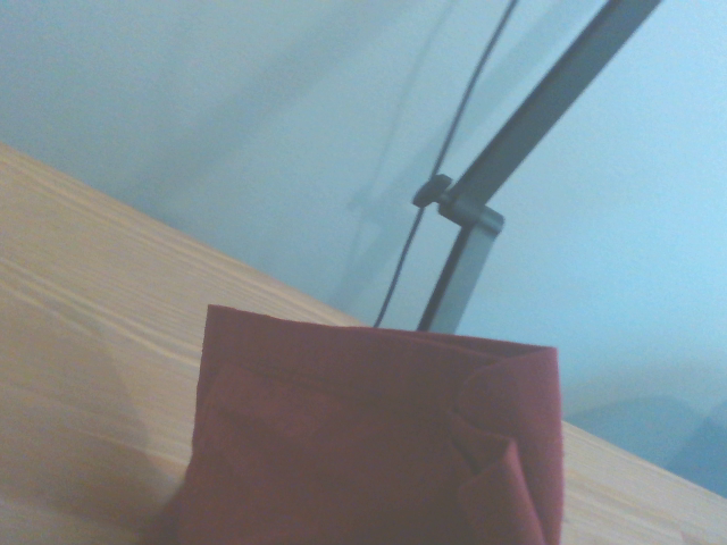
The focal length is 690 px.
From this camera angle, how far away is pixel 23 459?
0.262 m

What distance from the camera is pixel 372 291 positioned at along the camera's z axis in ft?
2.953

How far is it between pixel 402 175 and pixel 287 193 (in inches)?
5.06

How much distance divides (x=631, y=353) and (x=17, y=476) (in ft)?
3.048

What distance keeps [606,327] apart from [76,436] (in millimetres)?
830

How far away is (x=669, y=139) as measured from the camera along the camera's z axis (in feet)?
2.460

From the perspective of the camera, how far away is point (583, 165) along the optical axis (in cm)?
76.7

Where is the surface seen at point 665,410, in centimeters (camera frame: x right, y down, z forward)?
(50.5, 21.6, 114.9)

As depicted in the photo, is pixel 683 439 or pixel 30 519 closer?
pixel 30 519

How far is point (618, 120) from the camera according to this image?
730 millimetres

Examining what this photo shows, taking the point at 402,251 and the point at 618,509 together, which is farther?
the point at 402,251

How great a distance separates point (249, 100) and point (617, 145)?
39.6cm

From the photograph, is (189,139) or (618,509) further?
(189,139)

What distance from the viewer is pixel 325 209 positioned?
784 millimetres

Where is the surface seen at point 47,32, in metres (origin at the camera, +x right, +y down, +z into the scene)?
(-0.274, -0.217, 0.606)

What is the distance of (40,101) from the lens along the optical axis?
25.87 inches

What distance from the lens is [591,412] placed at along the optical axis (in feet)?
3.739
